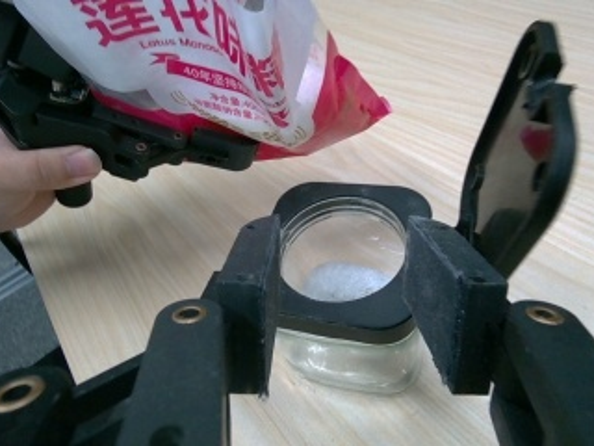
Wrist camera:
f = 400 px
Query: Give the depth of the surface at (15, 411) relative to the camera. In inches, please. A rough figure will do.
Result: The surface at (15, 411) sits about 2 inches away.
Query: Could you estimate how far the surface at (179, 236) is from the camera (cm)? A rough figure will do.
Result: I'd say 32 centimeters.
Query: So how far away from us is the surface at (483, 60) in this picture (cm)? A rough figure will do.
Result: About 39 centimeters from the camera.
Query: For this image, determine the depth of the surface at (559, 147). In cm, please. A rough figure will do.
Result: Maybe 8 centimeters.
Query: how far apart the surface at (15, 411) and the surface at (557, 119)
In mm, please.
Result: Close to 106 millimeters.
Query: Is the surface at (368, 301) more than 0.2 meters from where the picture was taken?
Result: nope
